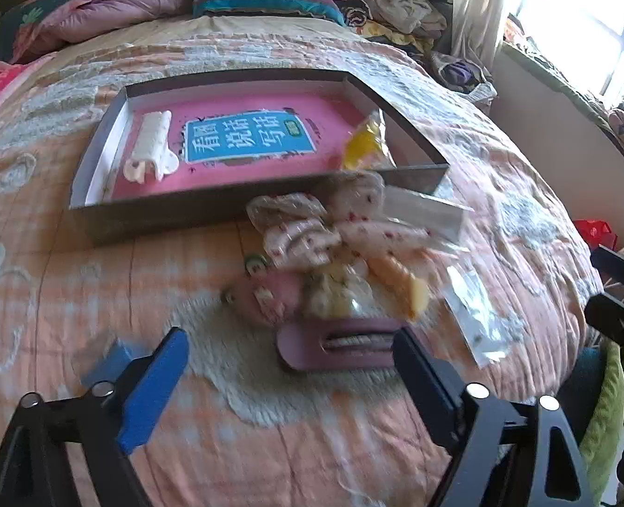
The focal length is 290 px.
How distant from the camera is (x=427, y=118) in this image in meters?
0.380

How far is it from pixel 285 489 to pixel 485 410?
0.384 ft

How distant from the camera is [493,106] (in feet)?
4.468

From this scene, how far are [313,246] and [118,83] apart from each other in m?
0.434

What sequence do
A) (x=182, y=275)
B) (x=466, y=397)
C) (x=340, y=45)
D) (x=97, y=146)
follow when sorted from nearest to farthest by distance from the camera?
(x=466, y=397), (x=182, y=275), (x=97, y=146), (x=340, y=45)

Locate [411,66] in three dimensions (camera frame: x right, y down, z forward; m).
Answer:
(0.274, -0.492, 0.608)

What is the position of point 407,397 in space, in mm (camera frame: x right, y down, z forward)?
(60, 88, 153)

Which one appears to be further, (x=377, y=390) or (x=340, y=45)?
(x=340, y=45)

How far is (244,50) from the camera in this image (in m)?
0.463

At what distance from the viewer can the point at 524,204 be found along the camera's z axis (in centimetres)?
30.9

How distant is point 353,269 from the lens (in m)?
0.171

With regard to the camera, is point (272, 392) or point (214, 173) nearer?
point (272, 392)

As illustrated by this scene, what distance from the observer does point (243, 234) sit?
0.192m

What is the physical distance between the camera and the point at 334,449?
13.1 centimetres

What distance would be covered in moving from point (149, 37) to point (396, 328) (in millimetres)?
914

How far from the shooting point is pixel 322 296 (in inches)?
6.31

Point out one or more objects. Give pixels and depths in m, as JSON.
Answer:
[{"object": "white clip", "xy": [152, 147], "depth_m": 0.179}, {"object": "yellow bag", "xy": [365, 143], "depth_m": 0.228}, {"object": "shallow grey box", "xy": [177, 220], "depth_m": 0.174}, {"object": "maroon clip", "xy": [336, 346], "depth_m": 0.150}, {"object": "floral fabric bow", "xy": [325, 229], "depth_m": 0.163}]

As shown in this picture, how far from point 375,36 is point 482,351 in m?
1.730
